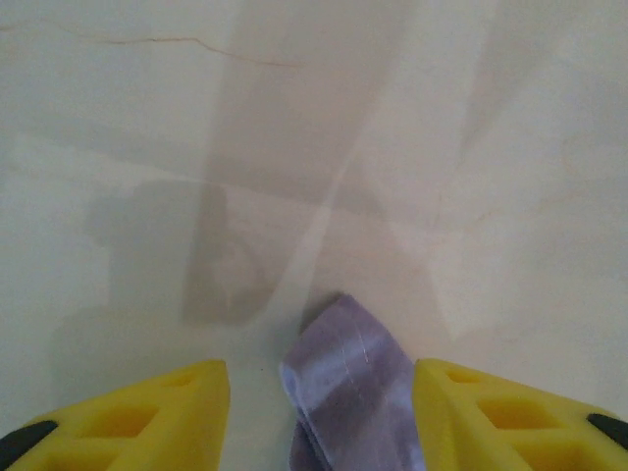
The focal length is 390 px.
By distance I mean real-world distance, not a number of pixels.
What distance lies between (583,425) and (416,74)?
0.10 metres

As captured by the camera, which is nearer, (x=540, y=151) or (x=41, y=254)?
(x=41, y=254)

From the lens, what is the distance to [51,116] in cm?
8.5

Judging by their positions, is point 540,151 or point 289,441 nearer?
point 289,441

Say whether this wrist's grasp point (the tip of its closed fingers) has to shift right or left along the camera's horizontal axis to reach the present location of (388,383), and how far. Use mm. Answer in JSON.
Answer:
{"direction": "right", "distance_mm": 20}

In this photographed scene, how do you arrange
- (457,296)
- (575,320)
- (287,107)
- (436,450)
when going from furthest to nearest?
(575,320)
(457,296)
(287,107)
(436,450)

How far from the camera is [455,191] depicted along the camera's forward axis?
12.5 centimetres

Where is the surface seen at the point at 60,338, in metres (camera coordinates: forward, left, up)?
(0.088, 0.058, -0.024)

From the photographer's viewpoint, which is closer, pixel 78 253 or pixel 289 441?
pixel 78 253

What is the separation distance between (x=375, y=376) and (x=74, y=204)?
3.52 inches

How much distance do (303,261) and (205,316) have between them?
3.0cm

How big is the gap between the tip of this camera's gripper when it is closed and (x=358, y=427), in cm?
2.7

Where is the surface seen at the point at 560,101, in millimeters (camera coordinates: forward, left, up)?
(140, -90, 49)

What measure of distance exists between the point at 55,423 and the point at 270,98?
8.4cm

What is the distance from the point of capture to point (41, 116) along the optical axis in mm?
85

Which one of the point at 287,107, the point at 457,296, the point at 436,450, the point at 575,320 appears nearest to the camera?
the point at 436,450

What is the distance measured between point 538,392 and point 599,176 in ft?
0.38

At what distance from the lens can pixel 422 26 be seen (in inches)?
4.64

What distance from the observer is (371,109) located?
113 millimetres

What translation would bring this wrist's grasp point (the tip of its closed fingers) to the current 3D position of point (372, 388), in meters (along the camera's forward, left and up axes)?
(0.016, -0.015, -0.009)

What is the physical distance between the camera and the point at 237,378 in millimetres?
103

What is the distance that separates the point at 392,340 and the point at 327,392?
2.5 cm

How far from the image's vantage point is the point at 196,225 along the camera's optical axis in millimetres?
97

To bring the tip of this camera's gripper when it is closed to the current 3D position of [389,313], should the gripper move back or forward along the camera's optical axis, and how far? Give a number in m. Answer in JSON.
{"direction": "forward", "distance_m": 0.025}

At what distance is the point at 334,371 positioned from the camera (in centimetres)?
10.5

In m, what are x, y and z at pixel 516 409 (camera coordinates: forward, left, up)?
(0.072, -0.038, -0.033)

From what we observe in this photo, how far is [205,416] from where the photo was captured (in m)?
0.08
